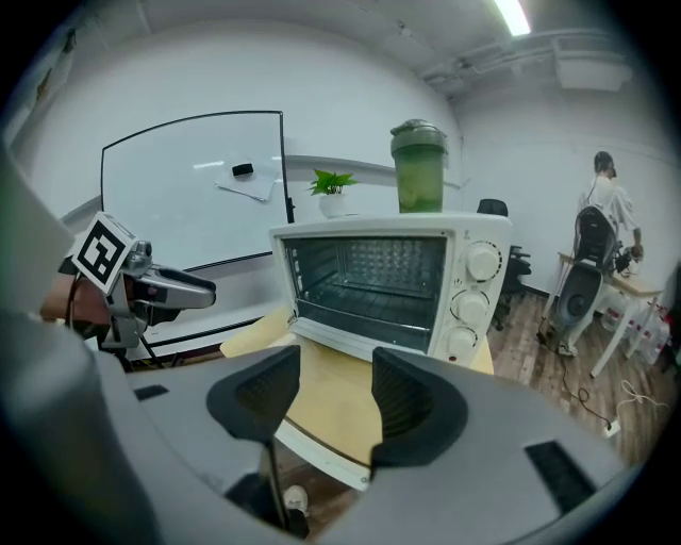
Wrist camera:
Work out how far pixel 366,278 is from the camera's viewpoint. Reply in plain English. From where the picture was taken, pixel 366,278 is about 54.3 cm away.
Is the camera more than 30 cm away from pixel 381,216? No
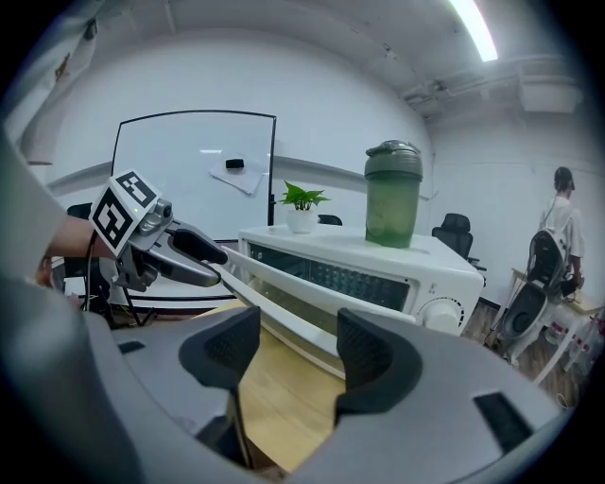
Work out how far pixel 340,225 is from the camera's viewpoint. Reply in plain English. From where the picture was taken, pixel 340,225 is about 146.7 cm away.
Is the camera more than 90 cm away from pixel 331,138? Yes
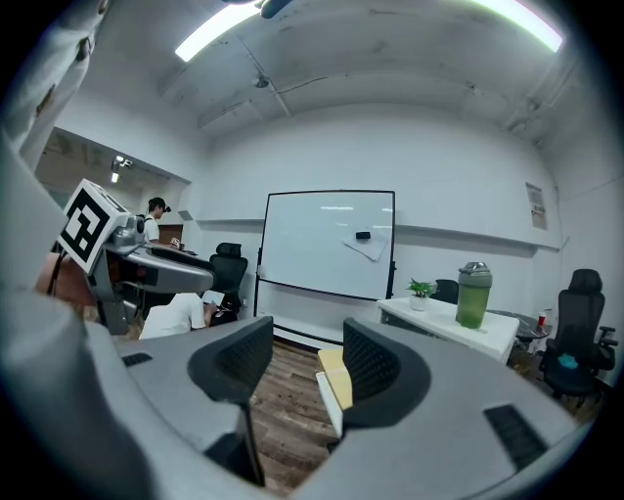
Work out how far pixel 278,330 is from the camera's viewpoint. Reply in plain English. From where the picture was taken, pixel 278,330 is about 170.9 cm away.
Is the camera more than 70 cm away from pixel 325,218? Yes
